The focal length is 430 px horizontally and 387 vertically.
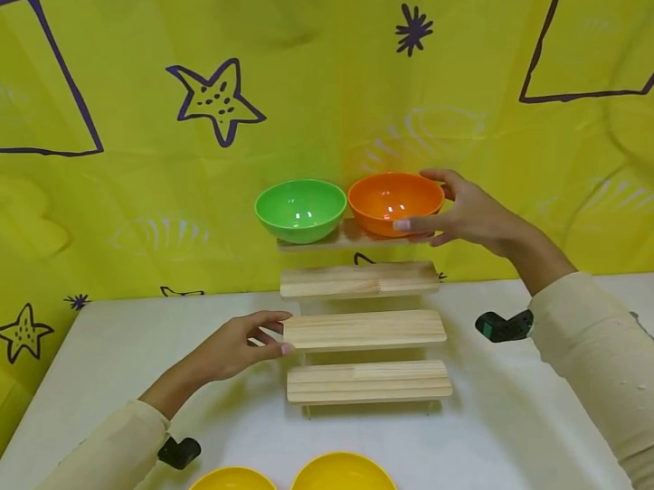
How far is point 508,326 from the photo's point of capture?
436 millimetres

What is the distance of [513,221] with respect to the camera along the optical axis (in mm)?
450

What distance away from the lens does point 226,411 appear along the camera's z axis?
549mm

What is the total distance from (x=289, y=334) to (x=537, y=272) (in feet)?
0.939

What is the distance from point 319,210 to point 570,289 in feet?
0.952

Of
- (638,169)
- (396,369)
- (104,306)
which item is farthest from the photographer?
(104,306)

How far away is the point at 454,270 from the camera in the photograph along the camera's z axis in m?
0.707

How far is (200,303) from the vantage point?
70.9cm

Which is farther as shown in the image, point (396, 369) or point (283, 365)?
point (283, 365)

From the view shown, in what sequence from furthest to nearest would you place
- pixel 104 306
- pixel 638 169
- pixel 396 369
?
pixel 104 306, pixel 638 169, pixel 396 369

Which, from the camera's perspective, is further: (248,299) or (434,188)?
(248,299)

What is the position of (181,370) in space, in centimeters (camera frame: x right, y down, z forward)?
(-16.2, 15.6, 45.8)

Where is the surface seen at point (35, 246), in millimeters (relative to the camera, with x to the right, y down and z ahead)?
(-443, 1, 616)

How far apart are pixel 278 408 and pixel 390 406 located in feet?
0.485

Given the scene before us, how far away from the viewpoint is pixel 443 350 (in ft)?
2.017

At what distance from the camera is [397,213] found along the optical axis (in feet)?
1.813

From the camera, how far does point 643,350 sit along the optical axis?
0.347 meters

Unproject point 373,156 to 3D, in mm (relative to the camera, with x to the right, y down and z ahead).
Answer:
(57, -122, 548)

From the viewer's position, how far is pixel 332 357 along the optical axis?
0.693 meters

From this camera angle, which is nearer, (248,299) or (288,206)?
(288,206)

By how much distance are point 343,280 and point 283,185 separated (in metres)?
0.154

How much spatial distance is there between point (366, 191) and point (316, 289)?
15.3 centimetres

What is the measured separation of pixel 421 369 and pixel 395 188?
0.835 ft
